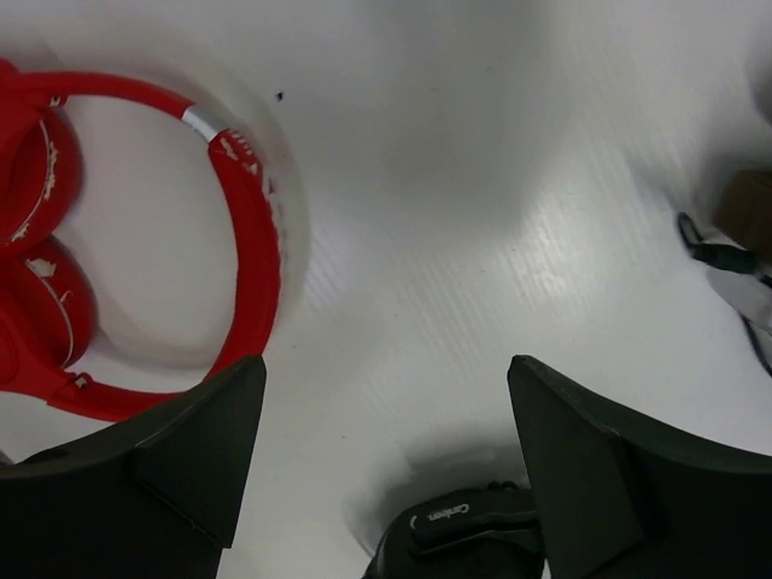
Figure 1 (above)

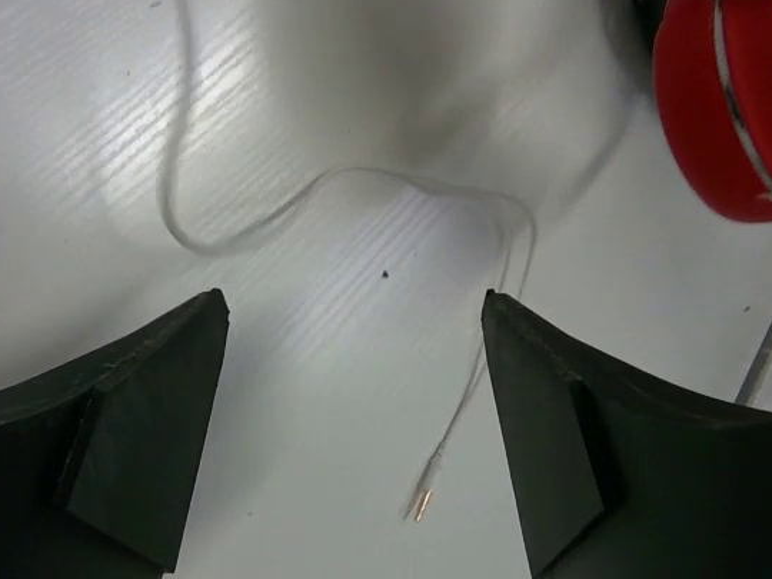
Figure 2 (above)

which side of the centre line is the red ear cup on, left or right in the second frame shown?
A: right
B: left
A
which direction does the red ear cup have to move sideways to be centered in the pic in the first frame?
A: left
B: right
B
